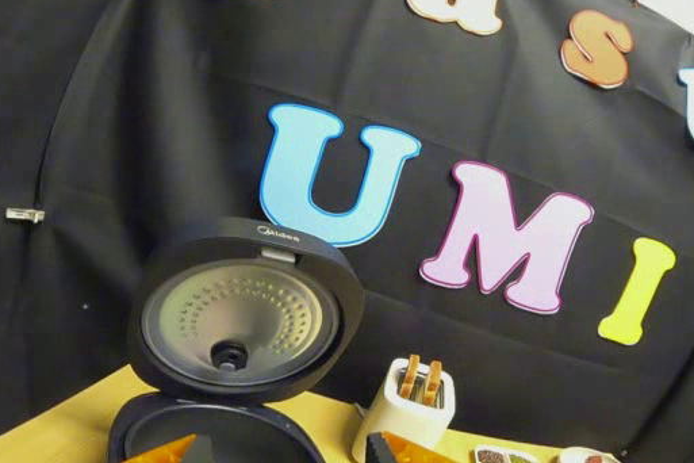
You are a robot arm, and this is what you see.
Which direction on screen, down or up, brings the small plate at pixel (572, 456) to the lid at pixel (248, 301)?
up
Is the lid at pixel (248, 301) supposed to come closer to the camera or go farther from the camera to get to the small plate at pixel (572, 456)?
farther
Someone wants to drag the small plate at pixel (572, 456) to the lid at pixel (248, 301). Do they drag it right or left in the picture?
left
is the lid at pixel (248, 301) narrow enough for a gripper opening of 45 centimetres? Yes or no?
yes
